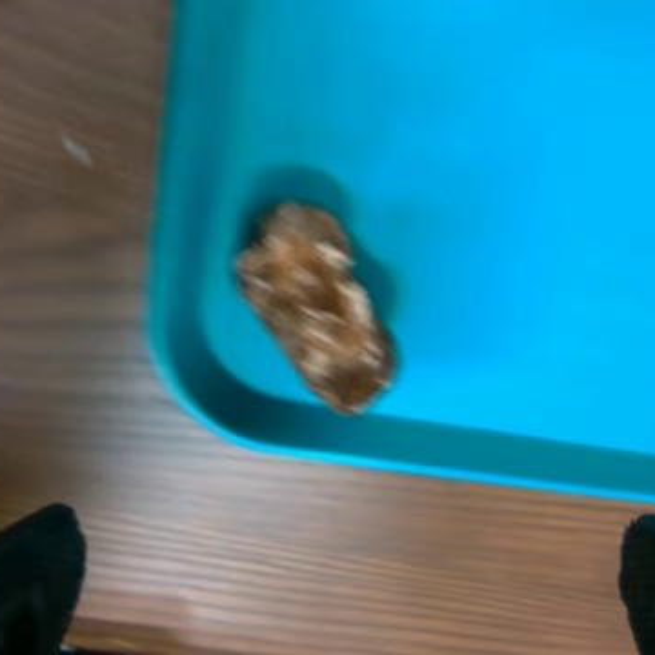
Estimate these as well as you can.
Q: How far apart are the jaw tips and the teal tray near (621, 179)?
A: My estimate: 153 mm.
